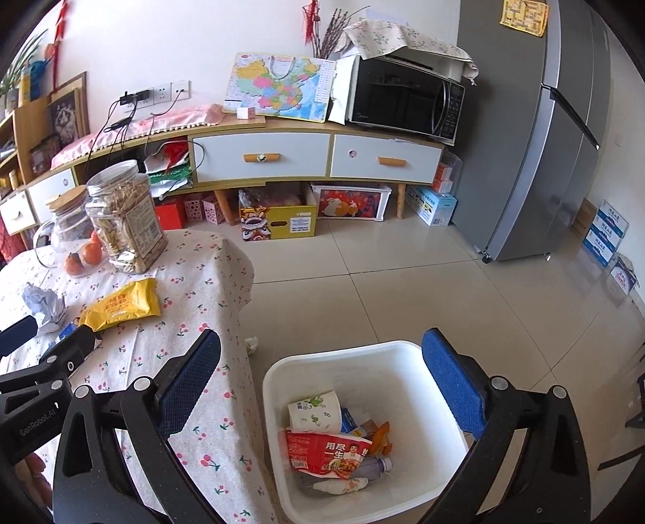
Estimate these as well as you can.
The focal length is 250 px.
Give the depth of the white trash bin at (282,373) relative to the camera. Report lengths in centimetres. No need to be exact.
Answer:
29cm
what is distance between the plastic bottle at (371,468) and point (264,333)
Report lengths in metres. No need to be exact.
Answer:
0.41m
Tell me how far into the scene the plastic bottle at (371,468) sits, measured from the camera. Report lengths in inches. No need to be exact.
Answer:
13in
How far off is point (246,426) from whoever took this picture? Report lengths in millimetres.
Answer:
188mm
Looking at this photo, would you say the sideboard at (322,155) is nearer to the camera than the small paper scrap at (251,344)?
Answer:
No
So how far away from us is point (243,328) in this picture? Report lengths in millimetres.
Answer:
608mm
